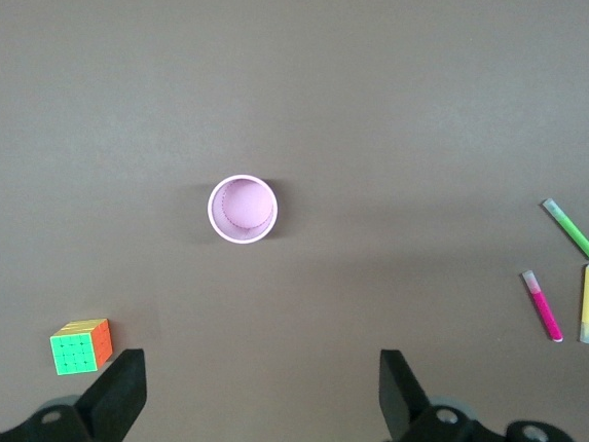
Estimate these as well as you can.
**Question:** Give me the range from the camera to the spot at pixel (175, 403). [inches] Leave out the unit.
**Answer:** 25.5

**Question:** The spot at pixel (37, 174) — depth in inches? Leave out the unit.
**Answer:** 23.1

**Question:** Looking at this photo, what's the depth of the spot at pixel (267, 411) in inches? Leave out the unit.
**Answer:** 25.9

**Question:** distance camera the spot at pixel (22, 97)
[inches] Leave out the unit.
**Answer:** 22.6

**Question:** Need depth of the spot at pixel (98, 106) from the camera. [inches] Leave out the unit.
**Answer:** 22.9

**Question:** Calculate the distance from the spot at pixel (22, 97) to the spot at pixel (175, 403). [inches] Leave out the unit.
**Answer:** 20.8

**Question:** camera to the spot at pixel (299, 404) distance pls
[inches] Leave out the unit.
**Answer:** 25.9

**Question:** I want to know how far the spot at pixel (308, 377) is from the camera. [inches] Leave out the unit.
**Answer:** 25.7

